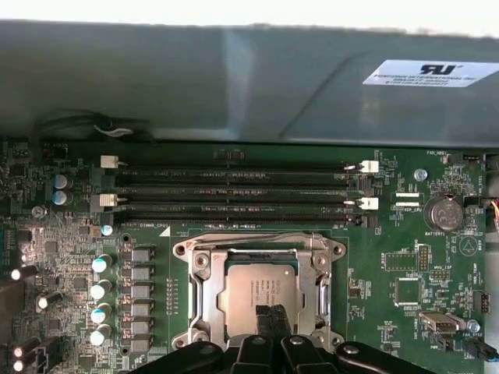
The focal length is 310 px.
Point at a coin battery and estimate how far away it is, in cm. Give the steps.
Location: (444, 213)
Opposite edges: (422, 212), (464, 212)
Apparent size = 464 - 422 = 42 px
True size ~ 2.4 cm
Distance from the camera = focal length * true size / apparent size = 310 * 2.4 / 42 = 17.7 cm
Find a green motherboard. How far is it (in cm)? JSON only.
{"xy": [405, 258], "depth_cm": 19.0}
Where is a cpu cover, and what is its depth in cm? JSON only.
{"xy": [208, 299], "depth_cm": 17.6}
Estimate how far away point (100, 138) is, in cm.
17.5
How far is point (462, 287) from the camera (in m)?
0.192
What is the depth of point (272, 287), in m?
0.176
